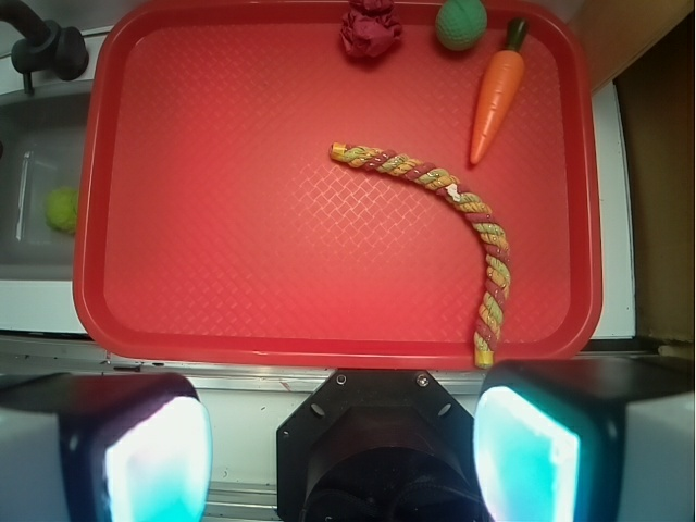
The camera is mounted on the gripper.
**Question:** Report the depth value at the green ball at (461, 23). Give it in cm.
**Answer:** It's about 26.4 centimeters away.

**Question:** how far is it the green ball at (461, 23) to the surface at (450, 163)
Give it in cm.
**Answer:** approx 10.7 centimeters

**Question:** I'd like the distance from the camera to the surface at (545, 330). Give it in cm.
**Answer:** 27.4 centimeters, roughly.

**Question:** Looking at this photo, what's the depth of the surface at (450, 163)? Give it in cm.
**Answer:** 28.7 centimeters or so.

**Question:** need distance the surface at (511, 78) to the surface at (244, 40)
Give it in cm.
**Answer:** It's about 22.6 centimeters.

